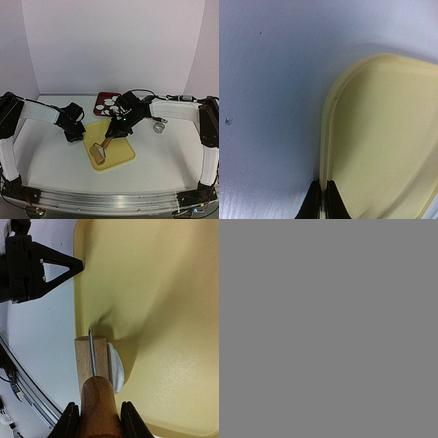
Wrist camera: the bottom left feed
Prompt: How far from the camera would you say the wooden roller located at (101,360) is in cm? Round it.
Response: 18 cm

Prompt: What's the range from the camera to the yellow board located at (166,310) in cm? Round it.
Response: 15 cm

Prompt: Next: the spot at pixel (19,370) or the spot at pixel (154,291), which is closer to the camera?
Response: the spot at pixel (154,291)

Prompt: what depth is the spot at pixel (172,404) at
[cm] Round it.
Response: 16 cm

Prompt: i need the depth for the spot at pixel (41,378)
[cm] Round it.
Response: 32 cm

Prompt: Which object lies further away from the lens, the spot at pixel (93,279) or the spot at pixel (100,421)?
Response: the spot at pixel (93,279)

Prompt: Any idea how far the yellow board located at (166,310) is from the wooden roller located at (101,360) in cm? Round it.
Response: 9 cm

